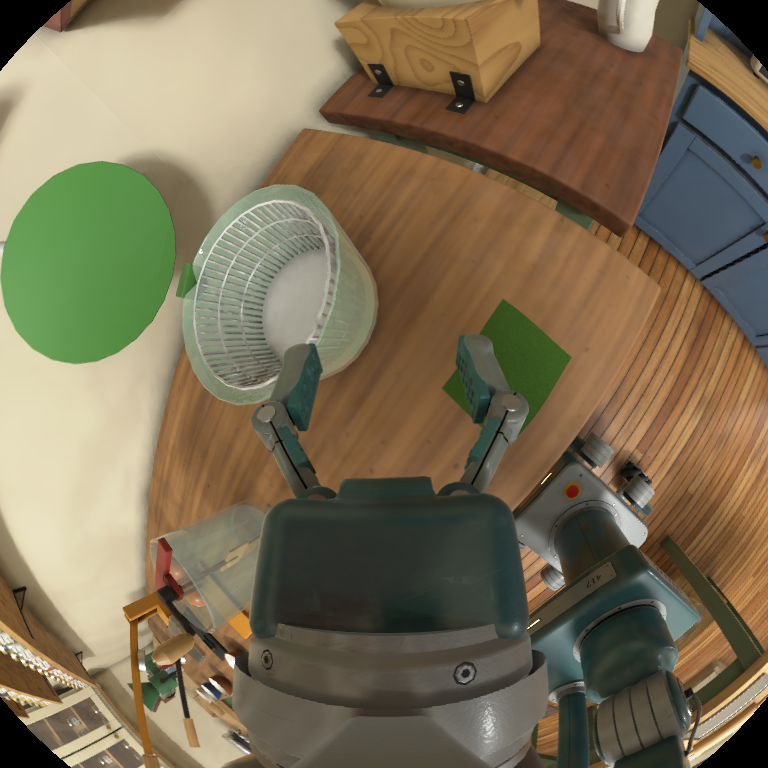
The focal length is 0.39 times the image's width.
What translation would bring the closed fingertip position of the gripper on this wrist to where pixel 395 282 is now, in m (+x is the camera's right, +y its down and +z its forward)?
(0.011, -0.100, 0.191)

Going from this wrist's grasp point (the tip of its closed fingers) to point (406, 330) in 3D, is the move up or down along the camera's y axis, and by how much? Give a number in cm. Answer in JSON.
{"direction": "up", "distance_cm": 4.6}

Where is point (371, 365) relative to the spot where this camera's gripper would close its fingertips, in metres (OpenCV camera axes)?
(-0.015, -0.010, 0.204)

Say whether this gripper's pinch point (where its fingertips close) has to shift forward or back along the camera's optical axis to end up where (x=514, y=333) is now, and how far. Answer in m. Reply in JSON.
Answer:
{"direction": "forward", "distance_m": 0.148}

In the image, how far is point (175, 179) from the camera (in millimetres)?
279

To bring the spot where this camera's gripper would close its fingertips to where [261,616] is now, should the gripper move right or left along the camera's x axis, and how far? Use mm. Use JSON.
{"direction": "left", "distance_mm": 25}

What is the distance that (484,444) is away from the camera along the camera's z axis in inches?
3.17

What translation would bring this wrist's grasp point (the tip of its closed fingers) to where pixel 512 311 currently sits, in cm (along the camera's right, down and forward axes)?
(12.4, -6.1, 14.7)

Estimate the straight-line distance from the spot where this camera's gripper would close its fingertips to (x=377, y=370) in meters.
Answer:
0.20

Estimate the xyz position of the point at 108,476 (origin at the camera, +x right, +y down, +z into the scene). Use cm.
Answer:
(-62.1, 20.8, 44.5)

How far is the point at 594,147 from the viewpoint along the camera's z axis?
21.1cm

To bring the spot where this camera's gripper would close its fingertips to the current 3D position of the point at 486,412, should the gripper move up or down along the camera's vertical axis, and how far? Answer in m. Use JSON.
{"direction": "down", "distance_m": 0.020}

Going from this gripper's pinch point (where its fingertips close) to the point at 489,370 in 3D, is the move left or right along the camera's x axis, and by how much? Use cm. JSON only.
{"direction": "right", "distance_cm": 3.5}

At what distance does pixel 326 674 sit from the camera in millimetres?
28

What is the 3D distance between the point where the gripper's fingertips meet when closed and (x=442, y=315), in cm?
19.3

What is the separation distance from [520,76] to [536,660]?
558 millimetres

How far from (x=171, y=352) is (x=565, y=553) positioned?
921mm

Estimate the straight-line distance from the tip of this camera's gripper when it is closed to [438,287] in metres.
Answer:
0.20

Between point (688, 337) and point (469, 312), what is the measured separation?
4.198 feet

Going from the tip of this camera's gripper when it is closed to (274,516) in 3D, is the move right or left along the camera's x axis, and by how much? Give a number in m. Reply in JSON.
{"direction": "left", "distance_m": 0.025}
